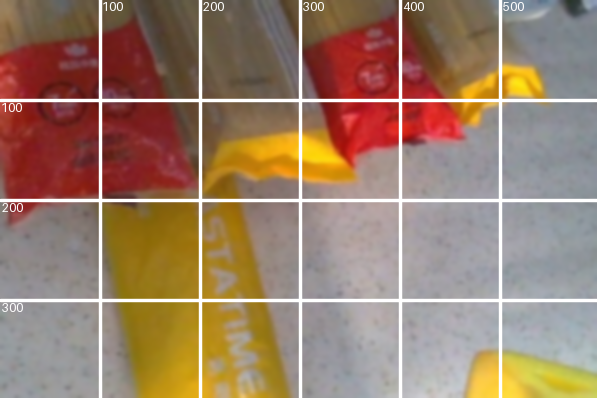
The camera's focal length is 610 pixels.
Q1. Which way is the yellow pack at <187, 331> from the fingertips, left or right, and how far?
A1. Left: 20 mm.

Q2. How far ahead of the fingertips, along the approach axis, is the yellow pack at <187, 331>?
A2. Approximately 175 mm.

